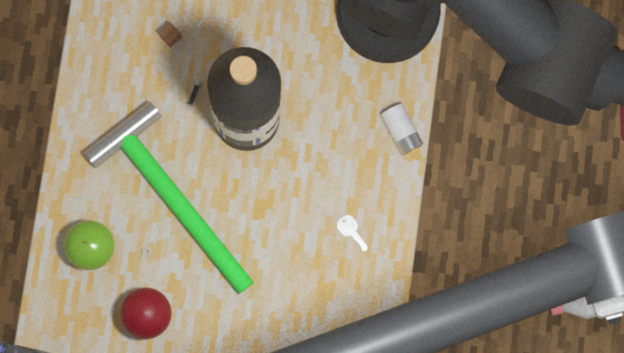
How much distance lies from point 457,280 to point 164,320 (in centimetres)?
108.8

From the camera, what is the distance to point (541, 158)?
2971 millimetres

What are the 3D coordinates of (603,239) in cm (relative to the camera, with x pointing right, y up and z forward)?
(29.4, -6.4, 154.7)

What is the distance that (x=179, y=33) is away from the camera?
203.5cm

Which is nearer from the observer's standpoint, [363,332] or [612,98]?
[363,332]

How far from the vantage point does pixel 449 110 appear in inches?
117.29

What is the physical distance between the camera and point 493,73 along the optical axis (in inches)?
117.81

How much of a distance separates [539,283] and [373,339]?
179 mm

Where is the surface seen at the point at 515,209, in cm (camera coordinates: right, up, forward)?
(39.3, -6.5, 295.5)

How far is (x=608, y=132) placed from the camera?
9.786ft

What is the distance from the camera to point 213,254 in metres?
1.992

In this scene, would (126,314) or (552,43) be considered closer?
(552,43)

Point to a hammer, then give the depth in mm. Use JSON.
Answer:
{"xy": [167, 189], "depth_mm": 2001}

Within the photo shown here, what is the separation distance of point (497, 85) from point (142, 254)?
0.542 meters

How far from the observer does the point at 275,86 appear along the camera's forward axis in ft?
5.910

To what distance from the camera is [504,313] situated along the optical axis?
1530 millimetres

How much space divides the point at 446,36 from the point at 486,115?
0.175 meters

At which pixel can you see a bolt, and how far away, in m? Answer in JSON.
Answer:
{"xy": [194, 91], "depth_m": 2.037}

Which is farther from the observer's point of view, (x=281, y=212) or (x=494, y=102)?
(x=494, y=102)
